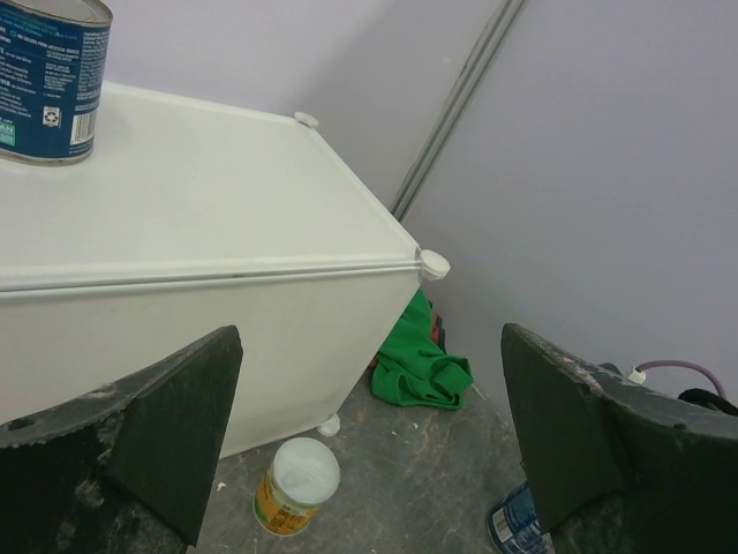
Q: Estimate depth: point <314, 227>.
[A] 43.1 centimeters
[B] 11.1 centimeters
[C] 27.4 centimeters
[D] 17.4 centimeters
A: [A]
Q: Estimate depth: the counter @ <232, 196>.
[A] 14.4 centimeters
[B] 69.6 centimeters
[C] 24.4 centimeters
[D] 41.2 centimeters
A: [D]
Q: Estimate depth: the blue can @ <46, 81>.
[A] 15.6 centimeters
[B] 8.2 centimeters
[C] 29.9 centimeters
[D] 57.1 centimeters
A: [C]
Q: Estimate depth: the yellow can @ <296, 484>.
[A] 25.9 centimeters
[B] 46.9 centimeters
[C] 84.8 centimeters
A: [B]
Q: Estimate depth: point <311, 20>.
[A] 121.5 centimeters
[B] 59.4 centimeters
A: [B]
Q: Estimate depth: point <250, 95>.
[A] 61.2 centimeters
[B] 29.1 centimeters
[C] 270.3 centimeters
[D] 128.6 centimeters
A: [A]
